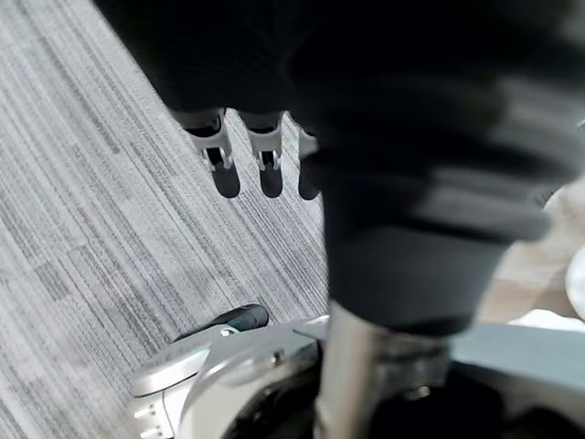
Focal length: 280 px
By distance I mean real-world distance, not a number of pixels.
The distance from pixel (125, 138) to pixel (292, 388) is 63.0cm.
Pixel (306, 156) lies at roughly 6.8cm from the camera.
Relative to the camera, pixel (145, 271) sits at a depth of 52.4cm.
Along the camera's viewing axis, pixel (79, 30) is 58.2cm out.
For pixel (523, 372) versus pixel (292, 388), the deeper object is pixel (292, 388).
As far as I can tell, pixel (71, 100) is 55.1cm from the camera.
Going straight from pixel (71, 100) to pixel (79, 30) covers 16.8cm.
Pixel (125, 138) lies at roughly 56.3cm from the camera.
